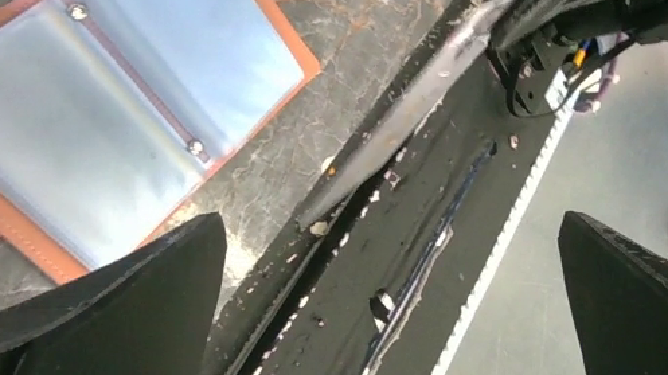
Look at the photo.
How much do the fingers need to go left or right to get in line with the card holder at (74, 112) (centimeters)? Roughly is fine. My estimate is 12 centimeters left.
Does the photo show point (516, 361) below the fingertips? Yes.
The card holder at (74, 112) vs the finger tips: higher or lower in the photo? The card holder at (74, 112) is higher in the photo.
